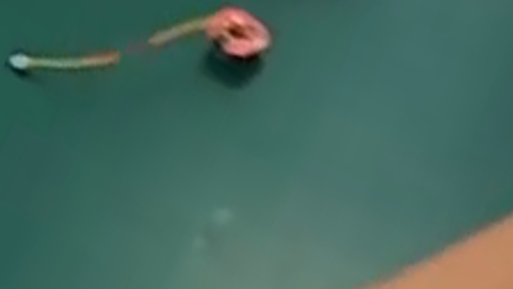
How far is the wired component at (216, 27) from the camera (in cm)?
48.0
